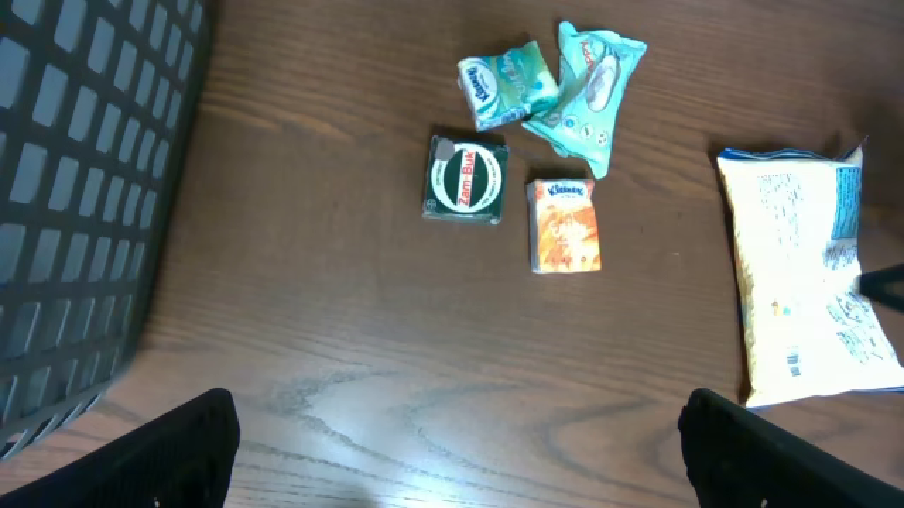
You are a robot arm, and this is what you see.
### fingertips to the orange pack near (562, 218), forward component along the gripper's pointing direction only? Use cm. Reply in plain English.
The orange pack near (562, 218) is 26.2 cm ahead.

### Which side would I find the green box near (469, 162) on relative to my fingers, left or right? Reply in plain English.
I'm going with right.

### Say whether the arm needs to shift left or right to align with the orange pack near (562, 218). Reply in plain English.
Right for the orange pack near (562, 218).

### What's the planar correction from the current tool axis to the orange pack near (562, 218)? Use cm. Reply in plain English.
Shift 8.3 cm right and 5.9 cm down.

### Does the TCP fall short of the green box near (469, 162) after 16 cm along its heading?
yep

